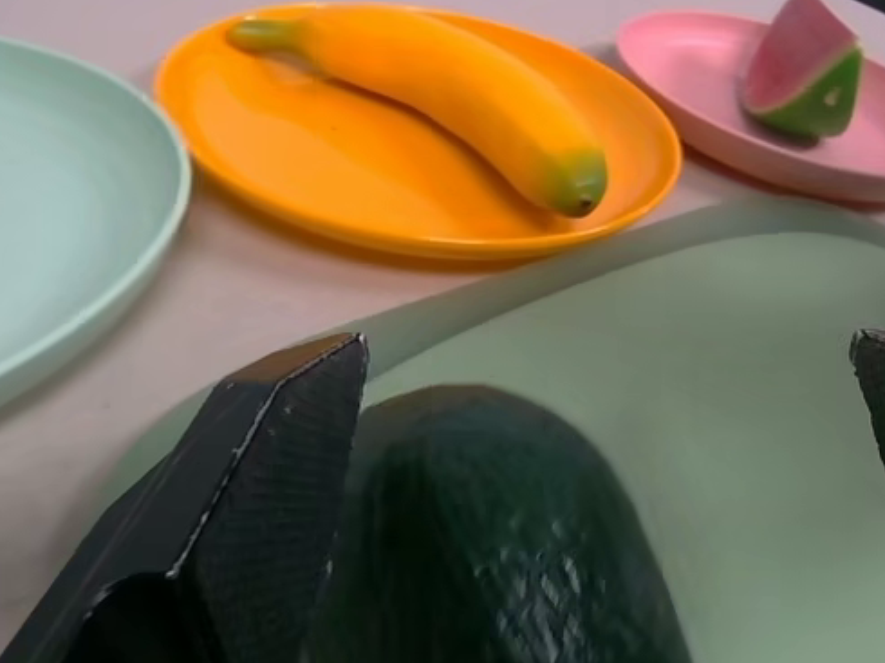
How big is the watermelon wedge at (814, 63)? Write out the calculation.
Actual span ≈ 5.6 cm
Opposite edges: (782, 128), (837, 18)
Span in the image = √((837 − 782)² + (128 − 18)²) = 123 px
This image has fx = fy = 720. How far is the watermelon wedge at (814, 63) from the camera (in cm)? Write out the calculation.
Distance from the camera = focal length × actual span / span in the image = 720 × 5.6 / 123 = 32.8 cm
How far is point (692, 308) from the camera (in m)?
0.237
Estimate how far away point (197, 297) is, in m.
0.198
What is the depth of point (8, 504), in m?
0.142
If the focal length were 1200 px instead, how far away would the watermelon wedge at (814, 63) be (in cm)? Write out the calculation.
Distance from the camera = focal length × actual span / span in the image = 1200 × 5.6 / 123 = 54.6 cm
